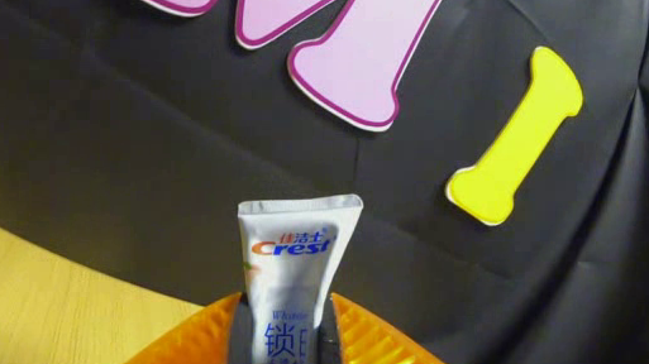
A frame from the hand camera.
> Which of the spot at pixel (356, 32) or the spot at pixel (529, 80) is the shorter distance from the camera?
The spot at pixel (356, 32) is nearer the lens.
> How far off is the spot at pixel (339, 343) from whoever took this picture? Report lengths in millimetres. A rough figure will do.
115mm from the camera.
> Tell me the distance from the viewpoint to the spot at pixel (337, 191). Report lengths in millimetres. A rough figure will do.
Maybe 479mm.
> If I'm looking through this camera, how far away is the spot at pixel (276, 134)? Report lengths in millimetres. A rough figure will do.
Approximately 423mm.
> From where this photo was taken, how far away is the spot at pixel (41, 120)? Report lengths in millimetres. A rough figure will do.
That's 323mm.
> So how far away from us is the spot at pixel (29, 61) in this picture? Report lengths in millimetres. A rough figure will do.
About 292mm.
> Work out how far the spot at pixel (276, 134) is from the spot at pixel (529, 80). Report lengths in millimetres. A rough figure will do.
It's about 405mm.
